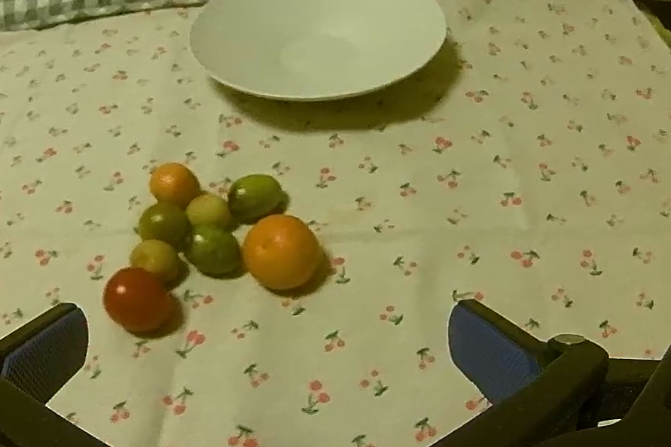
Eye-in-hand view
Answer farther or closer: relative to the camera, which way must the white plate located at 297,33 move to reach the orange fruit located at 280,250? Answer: closer
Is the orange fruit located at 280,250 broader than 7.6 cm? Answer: No.
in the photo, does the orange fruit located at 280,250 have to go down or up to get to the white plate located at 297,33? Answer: up
